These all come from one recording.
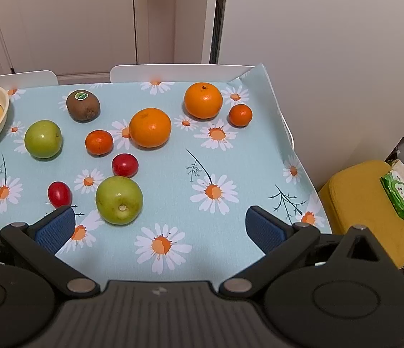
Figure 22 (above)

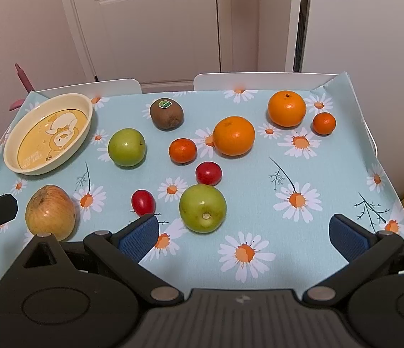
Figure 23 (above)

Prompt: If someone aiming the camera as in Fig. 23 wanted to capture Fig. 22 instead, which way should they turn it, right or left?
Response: right

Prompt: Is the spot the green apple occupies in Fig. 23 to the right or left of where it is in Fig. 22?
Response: right

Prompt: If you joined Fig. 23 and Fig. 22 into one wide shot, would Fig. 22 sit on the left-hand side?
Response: no

